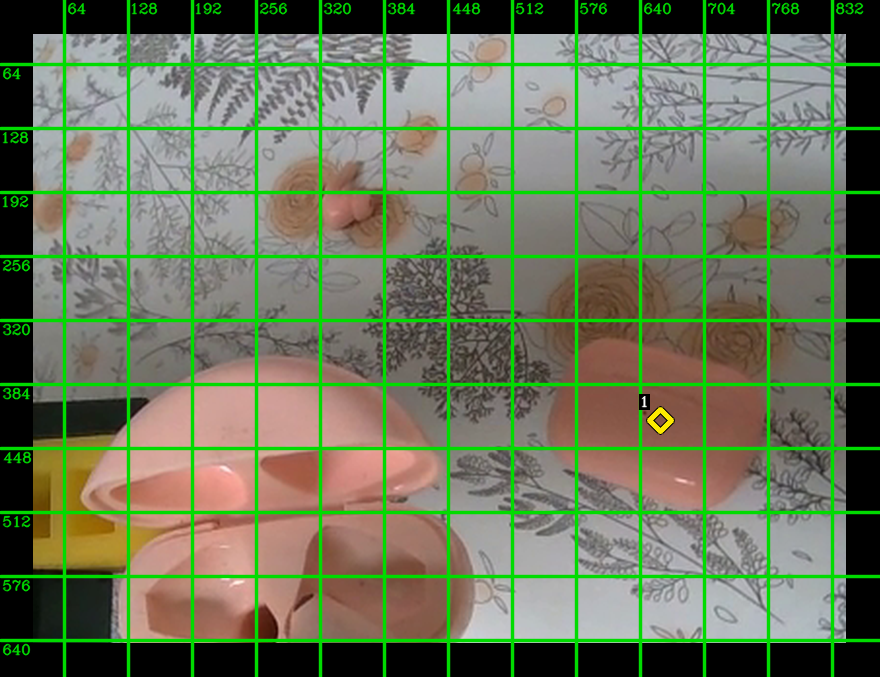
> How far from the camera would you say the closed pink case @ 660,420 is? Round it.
23 centimeters
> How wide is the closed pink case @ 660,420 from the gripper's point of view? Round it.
6 centimeters
